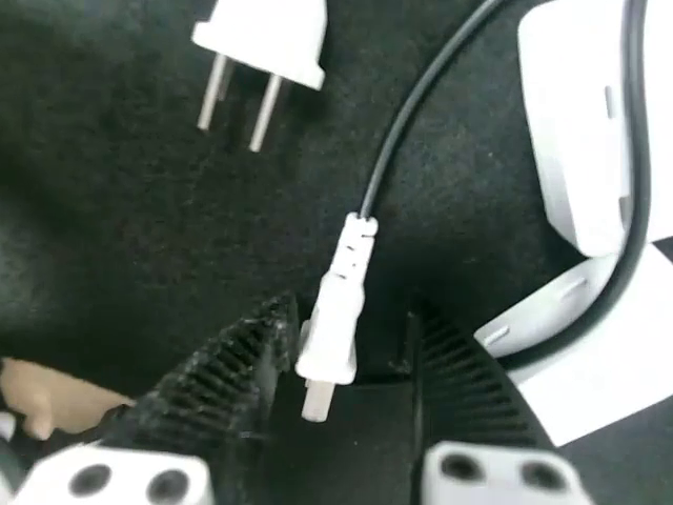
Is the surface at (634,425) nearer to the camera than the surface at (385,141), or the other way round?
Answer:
the surface at (385,141)
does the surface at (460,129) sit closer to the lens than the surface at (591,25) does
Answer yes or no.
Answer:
no
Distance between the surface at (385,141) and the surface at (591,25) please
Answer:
approx. 4cm
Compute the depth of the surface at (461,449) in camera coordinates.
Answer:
approx. 8cm
